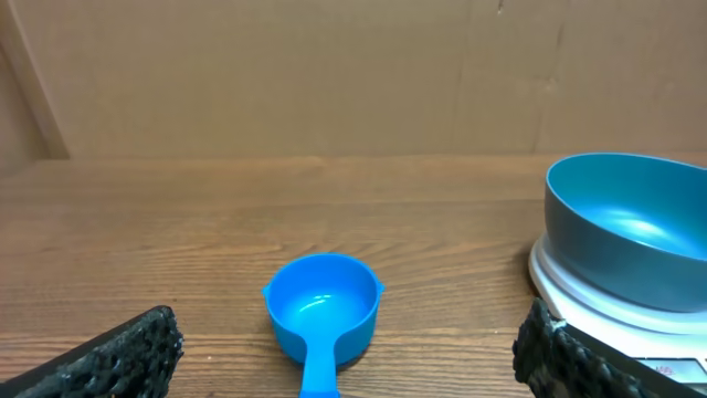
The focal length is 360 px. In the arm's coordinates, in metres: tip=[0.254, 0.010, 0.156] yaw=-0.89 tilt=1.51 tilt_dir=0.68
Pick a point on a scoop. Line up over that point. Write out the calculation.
Scoop: at (322, 310)
Spot straight below the gripper: below the image
Error right in the image ≈ -0.028 m
Error up in the image ≈ 0.156 m
Image right, in the arm's axes = (cos(yaw), sin(yaw)) = (cos(-0.89), sin(-0.89)) = (0.629, -0.777)
Image up, in the arm's axes = (-sin(yaw), cos(yaw)) = (0.777, 0.629)
Move = error right × image right + error up × image up = -0.028 × (0.629, -0.777) + 0.156 × (0.777, 0.629) = (0.104, 0.120) m
Target = tip + move = (0.254, 0.010) + (0.104, 0.120) = (0.358, 0.130) m
Distance to move = √(0.104² + 0.120²) = 0.159 m
Lined up before moving (within 0.02 m)? 0.159 ≥ 0.02, so no
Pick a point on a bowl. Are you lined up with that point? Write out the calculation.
Bowl: at (634, 226)
Spot straight below the gripper: below the image
Error right in the image ≈ 0.274 m
Error up in the image ≈ 0.224 m
Image right, in the arm's axes = (cos(yaw), sin(yaw)) = (cos(-0.89), sin(-0.89)) = (0.629, -0.777)
Image up, in the arm's axes = (-sin(yaw), cos(yaw)) = (0.777, 0.629)
Move = error right × image right + error up × image up = 0.274 × (0.629, -0.777) + 0.224 × (0.777, 0.629) = (0.346, -0.072) m
Target = tip + move = (0.254, 0.010) + (0.346, -0.072) = (0.600, -0.062) m
Distance to move = √(0.346² + (-0.072)²) = 0.353 m
Lined up (within 0.02 m)? 0.353 ≥ 0.02, so no
